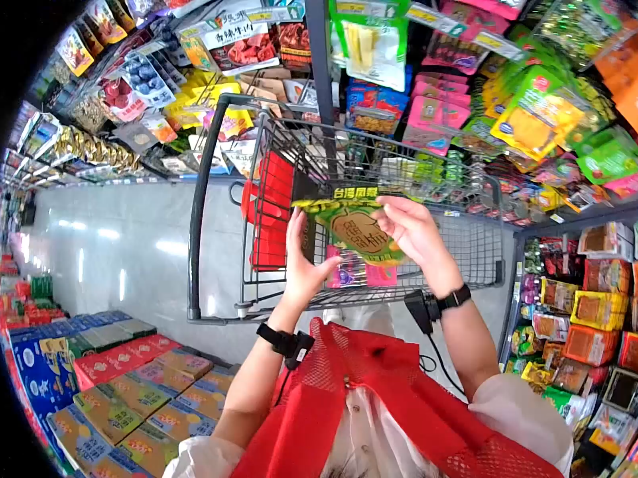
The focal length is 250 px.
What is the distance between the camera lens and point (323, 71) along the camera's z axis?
40.4 centimetres

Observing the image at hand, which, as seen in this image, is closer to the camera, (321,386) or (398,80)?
(321,386)

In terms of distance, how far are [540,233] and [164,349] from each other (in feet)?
8.226

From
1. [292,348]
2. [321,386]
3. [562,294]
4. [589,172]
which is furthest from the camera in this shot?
[562,294]

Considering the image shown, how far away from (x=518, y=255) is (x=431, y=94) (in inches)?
48.40

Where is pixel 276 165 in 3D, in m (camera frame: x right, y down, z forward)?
(-0.112, -0.186, 0.601)

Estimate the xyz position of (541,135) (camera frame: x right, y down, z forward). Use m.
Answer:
(0.543, -0.289, 0.389)

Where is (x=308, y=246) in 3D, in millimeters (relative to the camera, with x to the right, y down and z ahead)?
(-31, 23, 753)

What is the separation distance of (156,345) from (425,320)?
1686mm

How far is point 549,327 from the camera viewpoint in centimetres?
81.0

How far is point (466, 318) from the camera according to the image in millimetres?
304

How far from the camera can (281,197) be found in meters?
0.611

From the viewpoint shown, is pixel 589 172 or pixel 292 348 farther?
pixel 589 172

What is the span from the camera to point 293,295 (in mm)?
375

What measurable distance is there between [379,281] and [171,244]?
158.7 centimetres

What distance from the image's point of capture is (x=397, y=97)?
599mm

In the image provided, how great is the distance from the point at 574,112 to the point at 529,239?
1144 millimetres

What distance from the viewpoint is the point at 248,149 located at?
1025 mm

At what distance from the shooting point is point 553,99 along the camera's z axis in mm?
286

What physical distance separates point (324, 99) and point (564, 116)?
58.0cm

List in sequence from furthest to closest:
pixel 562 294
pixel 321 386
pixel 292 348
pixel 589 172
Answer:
pixel 562 294 → pixel 589 172 → pixel 292 348 → pixel 321 386

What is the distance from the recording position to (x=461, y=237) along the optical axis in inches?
32.96

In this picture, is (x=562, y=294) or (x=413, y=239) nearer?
(x=413, y=239)
